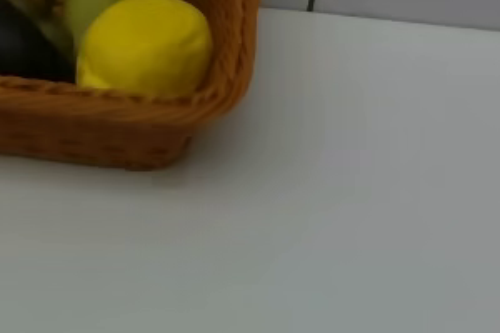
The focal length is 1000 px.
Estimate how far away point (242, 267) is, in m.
0.508
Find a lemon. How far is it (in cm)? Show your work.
Position in the image: (149, 45)
Edges: (85, 35), (212, 53)
Size in pixels = √((212 - 85)² + (53 - 35)²) = 128 px
True size ≈ 6.9 cm
Depth = focal length · true size / size in pixels = 1000 · 6.9 / 128 = 53.9 cm
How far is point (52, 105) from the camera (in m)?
0.490
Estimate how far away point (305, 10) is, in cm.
67.4
